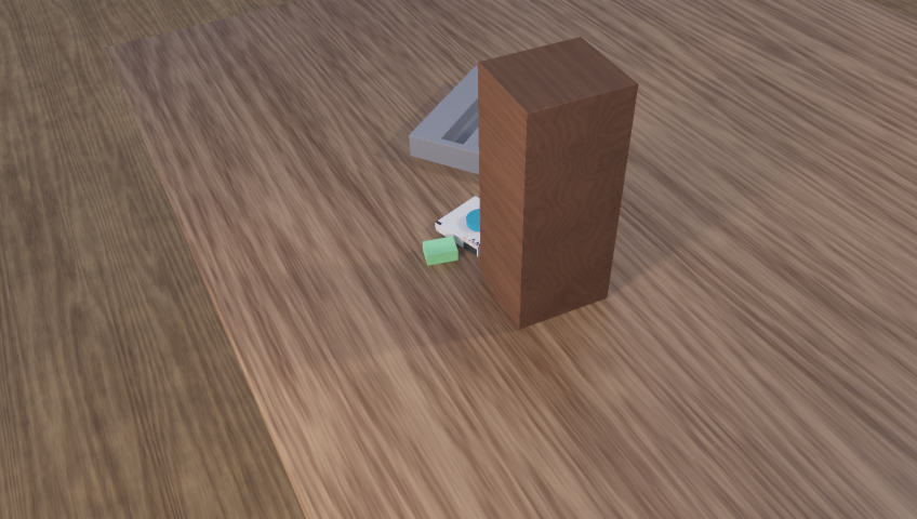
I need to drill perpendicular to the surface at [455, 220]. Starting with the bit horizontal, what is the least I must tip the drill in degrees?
90°

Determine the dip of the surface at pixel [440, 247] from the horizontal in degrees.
1°

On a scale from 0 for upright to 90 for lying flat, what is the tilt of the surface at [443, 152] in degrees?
0°

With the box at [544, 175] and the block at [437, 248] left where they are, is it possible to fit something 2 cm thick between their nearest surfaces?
yes

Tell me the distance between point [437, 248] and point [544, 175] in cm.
21 cm

